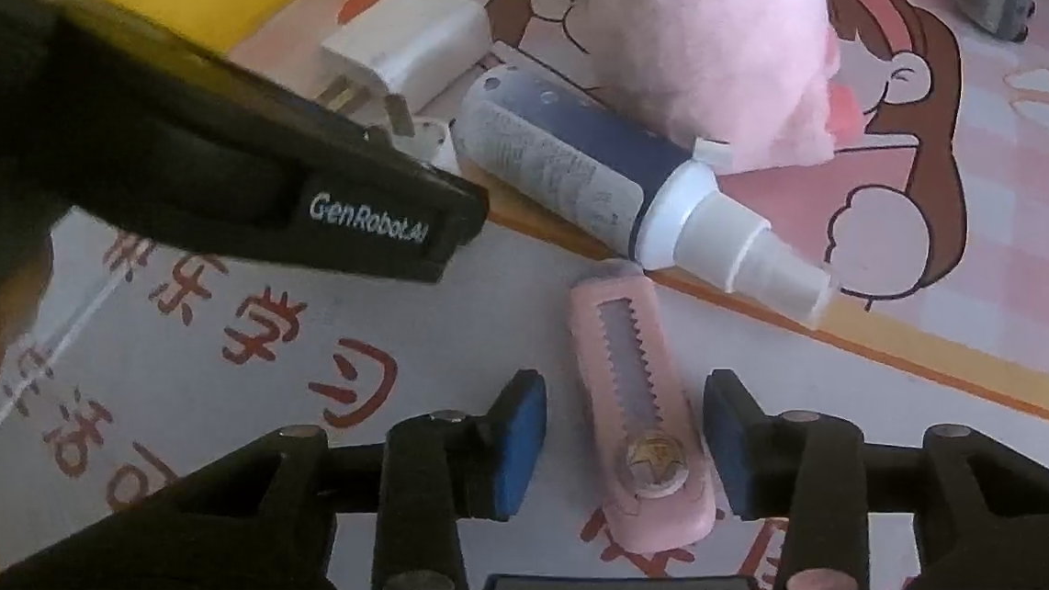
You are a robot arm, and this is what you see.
depth reading for the pink utility knife ... 6 inches
